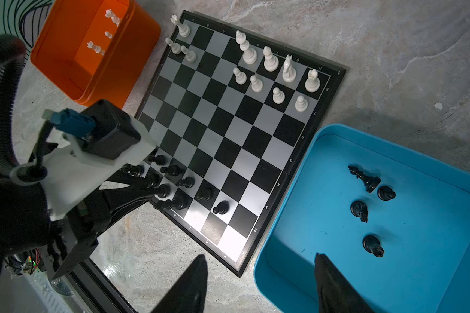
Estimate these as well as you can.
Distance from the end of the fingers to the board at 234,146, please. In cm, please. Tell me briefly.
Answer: My estimate: 17.9 cm.
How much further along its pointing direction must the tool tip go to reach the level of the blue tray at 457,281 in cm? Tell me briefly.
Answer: 4.9 cm.
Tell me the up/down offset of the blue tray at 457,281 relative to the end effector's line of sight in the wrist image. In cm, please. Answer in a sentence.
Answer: Moving 9.8 cm down aligns it.
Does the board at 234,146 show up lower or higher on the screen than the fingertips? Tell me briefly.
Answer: The board at 234,146 is higher in the picture.
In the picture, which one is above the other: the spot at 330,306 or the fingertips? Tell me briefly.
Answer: The fingertips appear above the spot at 330,306 in the picture.
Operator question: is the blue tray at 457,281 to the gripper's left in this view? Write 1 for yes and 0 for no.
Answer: 0
